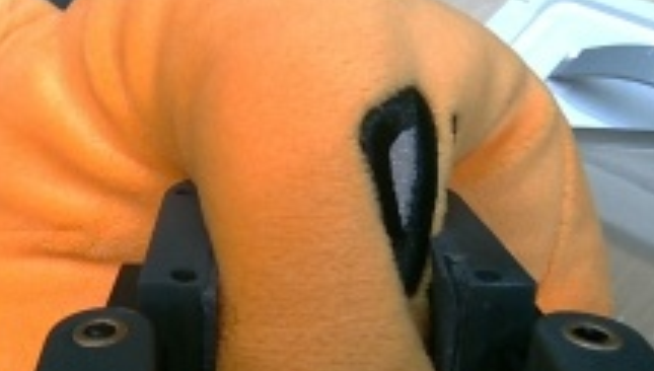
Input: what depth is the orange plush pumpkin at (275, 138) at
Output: Approx. 86 mm
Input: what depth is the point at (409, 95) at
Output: Approx. 90 mm
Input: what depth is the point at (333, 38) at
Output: Approx. 91 mm
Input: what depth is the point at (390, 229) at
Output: Approx. 86 mm
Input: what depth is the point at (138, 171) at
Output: Approx. 126 mm
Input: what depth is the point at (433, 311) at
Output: Approx. 86 mm
